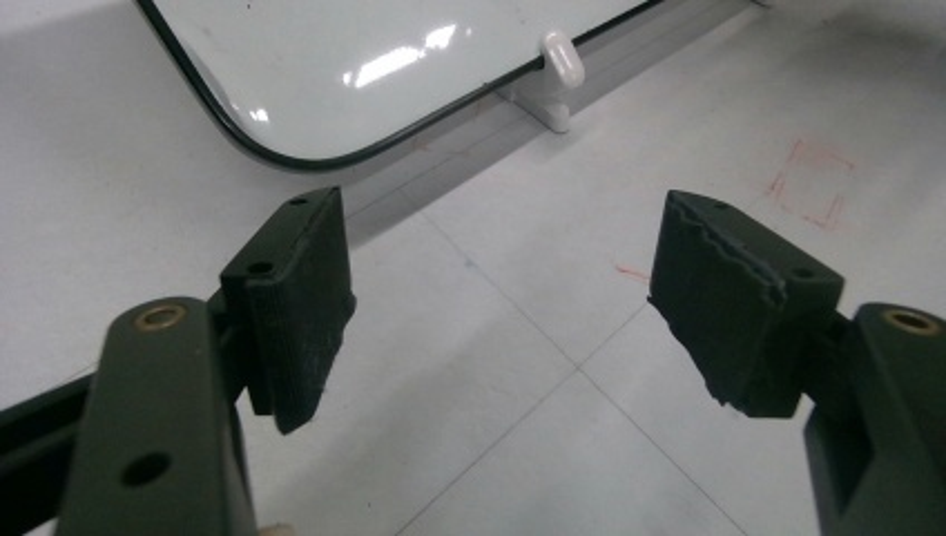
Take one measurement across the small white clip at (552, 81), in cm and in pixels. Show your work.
Actual size ≈ 3.2 cm
Edges: (532, 113), (574, 50)
Size in pixels = √((574 - 532)² + (113 - 50)²) = 76 px
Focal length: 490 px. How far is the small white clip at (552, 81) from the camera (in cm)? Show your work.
Depth = focal length · actual size / size in pixels = 490 · 3.2 / 76 = 20.6 cm
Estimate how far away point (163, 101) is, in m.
0.204
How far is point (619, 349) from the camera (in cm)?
15.5
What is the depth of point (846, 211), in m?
0.194
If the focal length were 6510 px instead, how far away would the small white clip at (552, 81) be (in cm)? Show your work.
Depth = focal length · actual size / size in pixels = 6510 · 3.2 / 76 = 274.1 cm
